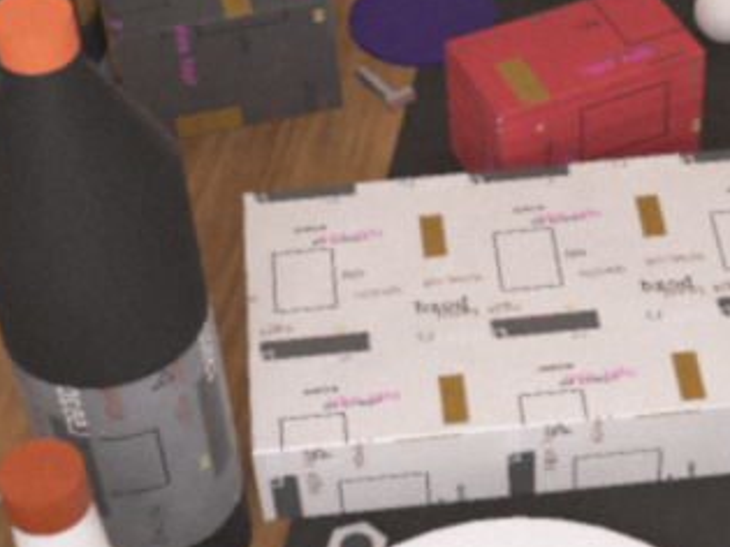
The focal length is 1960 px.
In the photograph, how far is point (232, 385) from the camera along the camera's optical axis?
1017mm

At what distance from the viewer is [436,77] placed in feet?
3.884

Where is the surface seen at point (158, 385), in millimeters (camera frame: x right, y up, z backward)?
(-85, -47, -819)

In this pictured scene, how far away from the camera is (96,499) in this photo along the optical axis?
2.829 ft

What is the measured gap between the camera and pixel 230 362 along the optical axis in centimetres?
102.8

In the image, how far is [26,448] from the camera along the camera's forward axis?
689 mm

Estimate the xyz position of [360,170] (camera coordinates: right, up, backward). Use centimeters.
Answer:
(-0.2, 5.9, -112.9)

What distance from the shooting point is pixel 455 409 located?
925 millimetres

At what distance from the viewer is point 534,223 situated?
101.2 cm

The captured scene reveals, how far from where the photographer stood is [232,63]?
3.704ft

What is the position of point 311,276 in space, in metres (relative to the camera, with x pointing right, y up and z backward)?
(-0.027, -0.002, -0.995)

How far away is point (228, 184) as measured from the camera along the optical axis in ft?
3.701
